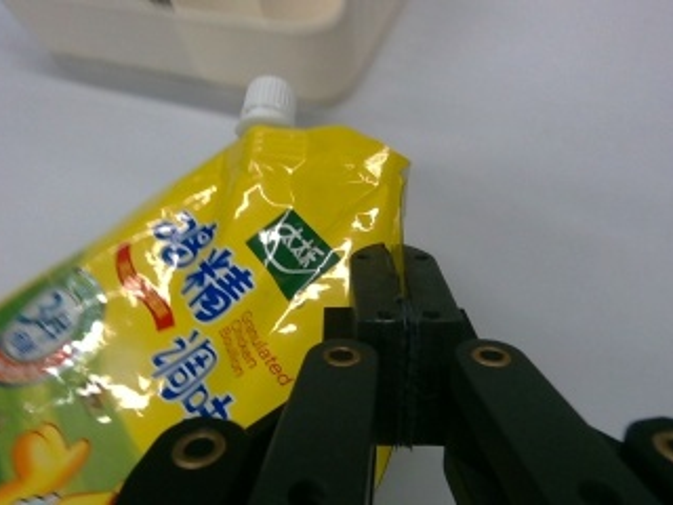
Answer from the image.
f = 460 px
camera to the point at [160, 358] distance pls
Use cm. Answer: ~12.6 cm
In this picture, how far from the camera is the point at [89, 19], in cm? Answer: ~23.7 cm
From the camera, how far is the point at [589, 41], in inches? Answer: ~9.6 in
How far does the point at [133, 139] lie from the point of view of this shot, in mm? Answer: ~244 mm
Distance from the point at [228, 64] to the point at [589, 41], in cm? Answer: ~19.3 cm
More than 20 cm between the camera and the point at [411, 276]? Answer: no
